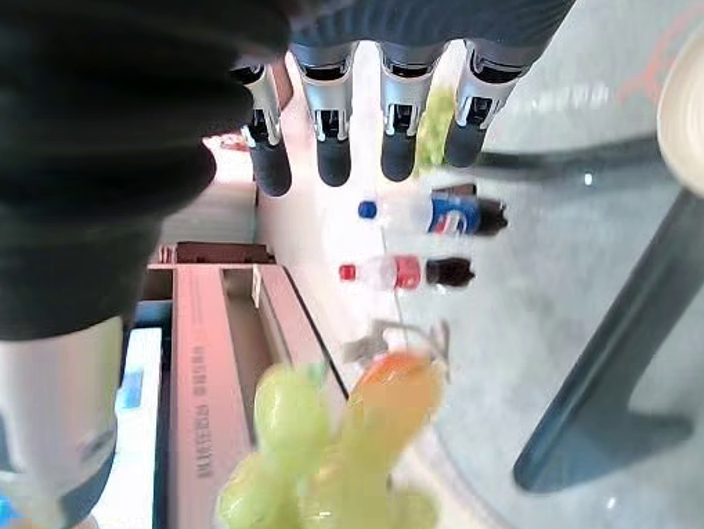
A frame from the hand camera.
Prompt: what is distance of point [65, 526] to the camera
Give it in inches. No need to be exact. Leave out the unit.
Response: 3

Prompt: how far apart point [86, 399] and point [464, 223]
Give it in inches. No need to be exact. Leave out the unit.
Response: 24

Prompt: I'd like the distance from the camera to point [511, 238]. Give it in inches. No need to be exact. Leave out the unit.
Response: 26

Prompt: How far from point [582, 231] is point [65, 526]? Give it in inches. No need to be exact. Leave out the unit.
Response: 23

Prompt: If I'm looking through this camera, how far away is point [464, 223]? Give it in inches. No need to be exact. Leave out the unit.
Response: 25

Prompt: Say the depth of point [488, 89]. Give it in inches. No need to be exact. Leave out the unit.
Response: 5

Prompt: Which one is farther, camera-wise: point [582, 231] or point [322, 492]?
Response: point [582, 231]

